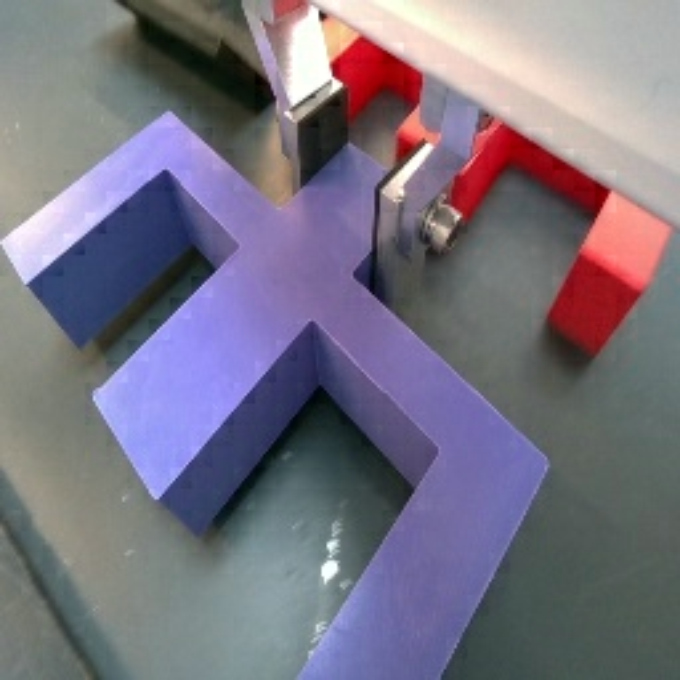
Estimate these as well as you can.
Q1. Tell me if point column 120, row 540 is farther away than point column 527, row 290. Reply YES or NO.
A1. NO

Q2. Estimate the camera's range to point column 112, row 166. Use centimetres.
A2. Point column 112, row 166 sits about 15.4 centimetres away.

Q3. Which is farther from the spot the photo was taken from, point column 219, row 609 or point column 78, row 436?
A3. My answer is point column 78, row 436.

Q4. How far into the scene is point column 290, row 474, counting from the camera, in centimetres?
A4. Its depth is about 13.8 centimetres.

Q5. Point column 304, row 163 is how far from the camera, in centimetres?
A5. 14.6 centimetres.

